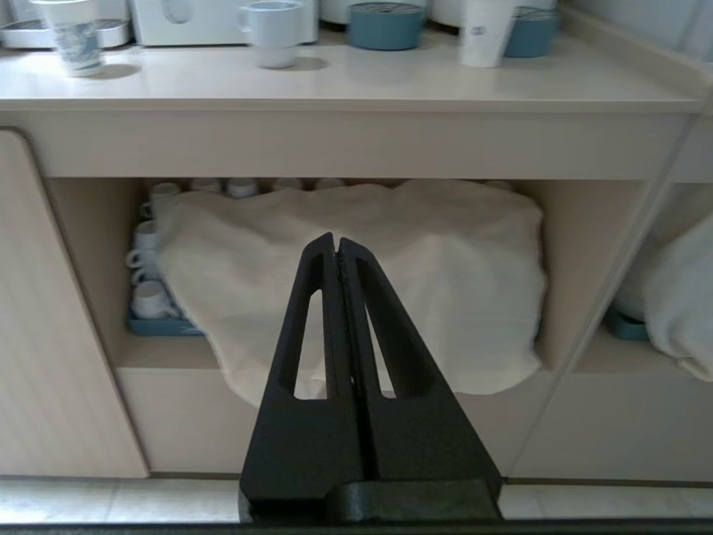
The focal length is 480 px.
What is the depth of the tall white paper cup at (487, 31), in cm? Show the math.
Physical size ≈ 6.4 cm
Endpoints: (461, 27), (509, 35)
Size in pixels = √((509 - 461)² + (35 - 27)²) = 49 px
Distance = focal length · physical size / size in pixels = 480 · 6.4 / 49 = 62.7 cm
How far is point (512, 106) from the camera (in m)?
0.567
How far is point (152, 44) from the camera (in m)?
0.759
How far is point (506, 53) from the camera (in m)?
0.711
